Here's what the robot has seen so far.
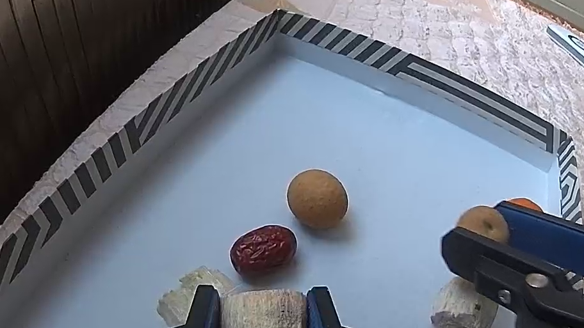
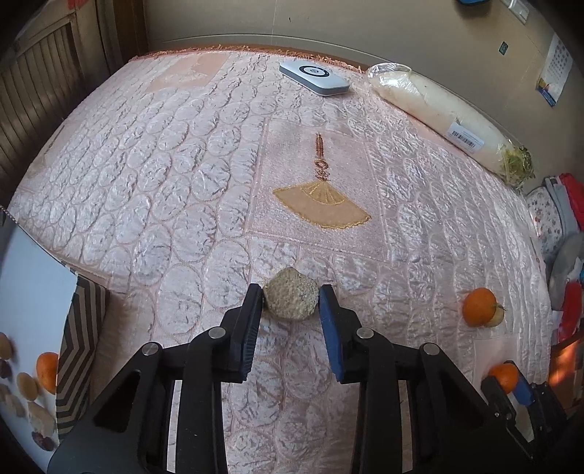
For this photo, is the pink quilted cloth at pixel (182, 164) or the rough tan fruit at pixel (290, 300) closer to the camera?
the rough tan fruit

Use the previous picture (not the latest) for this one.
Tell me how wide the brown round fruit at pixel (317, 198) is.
2.7 centimetres

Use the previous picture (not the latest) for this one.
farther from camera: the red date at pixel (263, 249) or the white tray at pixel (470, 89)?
the white tray

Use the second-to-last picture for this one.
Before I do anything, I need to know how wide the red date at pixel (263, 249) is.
2.0 centimetres

